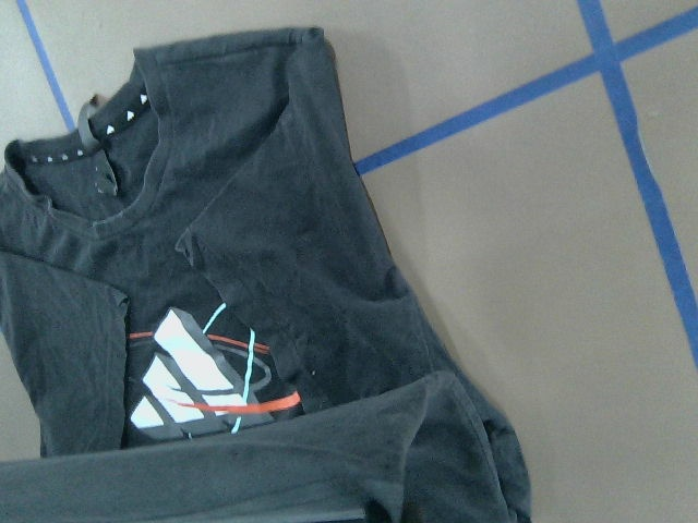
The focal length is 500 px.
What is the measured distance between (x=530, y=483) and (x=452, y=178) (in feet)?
0.68

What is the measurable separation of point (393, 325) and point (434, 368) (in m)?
0.04

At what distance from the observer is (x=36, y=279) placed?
0.49m

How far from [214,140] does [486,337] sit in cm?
23.4

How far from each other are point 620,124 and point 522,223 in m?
0.07

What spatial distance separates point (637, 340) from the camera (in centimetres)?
29.0

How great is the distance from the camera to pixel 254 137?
356 millimetres

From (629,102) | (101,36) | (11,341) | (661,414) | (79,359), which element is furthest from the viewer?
(11,341)

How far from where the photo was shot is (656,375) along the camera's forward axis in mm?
289

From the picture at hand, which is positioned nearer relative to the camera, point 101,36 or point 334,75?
point 334,75

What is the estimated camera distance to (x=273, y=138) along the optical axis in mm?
351

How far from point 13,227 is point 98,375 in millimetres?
167

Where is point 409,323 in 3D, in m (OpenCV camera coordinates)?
(0.040, 0.043, 0.342)

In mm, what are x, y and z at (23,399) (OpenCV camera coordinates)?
(-359, 153, 551)

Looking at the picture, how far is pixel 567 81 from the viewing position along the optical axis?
10.91 inches

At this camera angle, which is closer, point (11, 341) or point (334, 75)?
point (334, 75)

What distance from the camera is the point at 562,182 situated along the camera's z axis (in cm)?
28.9

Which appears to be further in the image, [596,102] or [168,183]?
[168,183]

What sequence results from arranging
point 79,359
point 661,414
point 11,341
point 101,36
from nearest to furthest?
point 661,414
point 101,36
point 79,359
point 11,341

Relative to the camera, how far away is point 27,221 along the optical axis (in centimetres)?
48.1

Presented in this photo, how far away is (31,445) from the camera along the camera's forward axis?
56.2 centimetres

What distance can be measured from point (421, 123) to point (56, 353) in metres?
0.43

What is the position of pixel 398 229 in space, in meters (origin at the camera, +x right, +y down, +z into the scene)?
(0.032, -0.020, 0.335)
